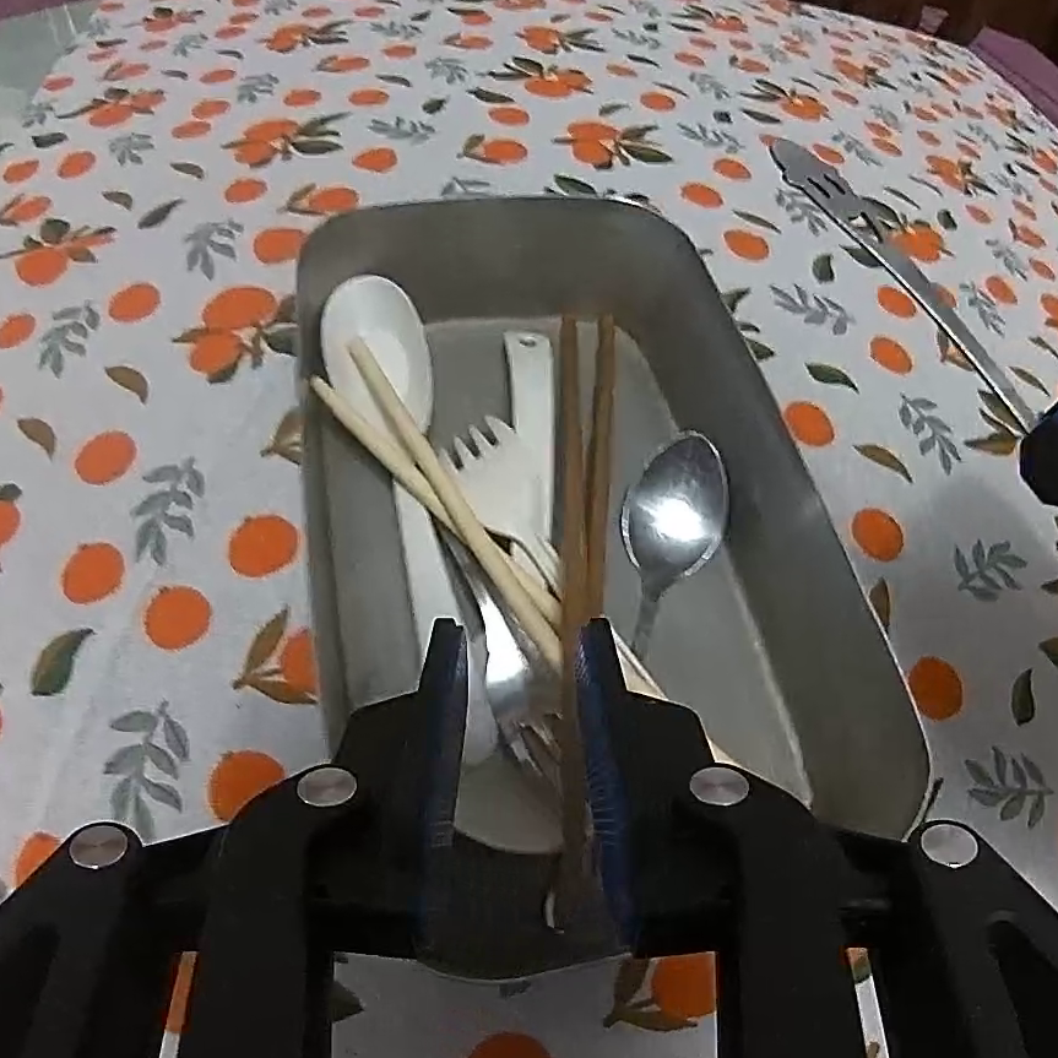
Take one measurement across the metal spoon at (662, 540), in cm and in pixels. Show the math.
Real size ≈ 2.9 cm
Edges: (620, 511), (701, 567)
Apparent size = √((701 - 620)² + (567 - 511)²) = 98 px
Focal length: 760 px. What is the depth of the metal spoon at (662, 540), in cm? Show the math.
Depth = focal length × real size / apparent size = 760 × 2.9 / 98 = 22.5 cm
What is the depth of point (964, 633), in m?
0.217
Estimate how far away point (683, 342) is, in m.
0.242
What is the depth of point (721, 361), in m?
0.217
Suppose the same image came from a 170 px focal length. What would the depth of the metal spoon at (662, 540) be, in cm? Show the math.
Depth = focal length × real size / apparent size = 170 × 2.9 / 98 = 5.0 cm
